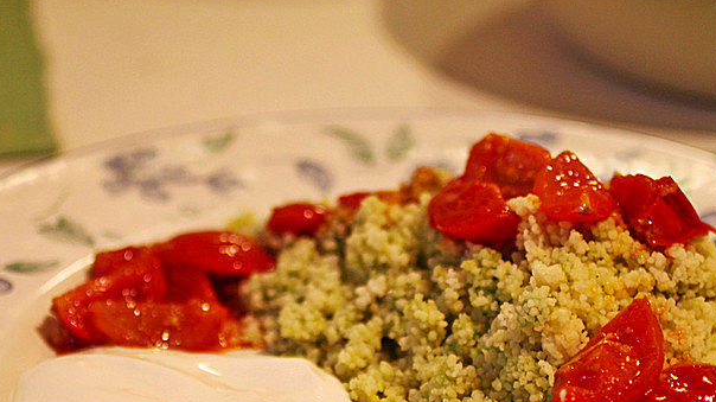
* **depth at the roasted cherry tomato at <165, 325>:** 383 mm.
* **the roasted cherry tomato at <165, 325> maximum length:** 35 mm.
